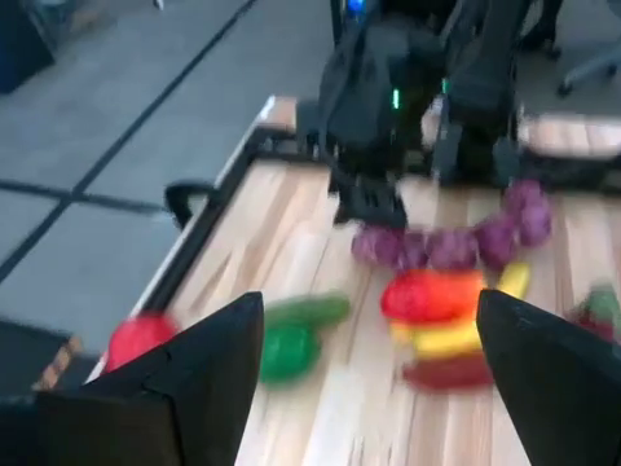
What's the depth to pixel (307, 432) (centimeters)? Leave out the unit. 42.5
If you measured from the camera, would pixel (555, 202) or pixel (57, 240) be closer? pixel (555, 202)
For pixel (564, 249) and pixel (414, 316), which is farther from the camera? pixel (564, 249)
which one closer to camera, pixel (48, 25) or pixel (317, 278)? pixel (317, 278)
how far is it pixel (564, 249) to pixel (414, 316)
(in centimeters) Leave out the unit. 23.8
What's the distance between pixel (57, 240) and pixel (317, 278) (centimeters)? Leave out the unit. 173.2
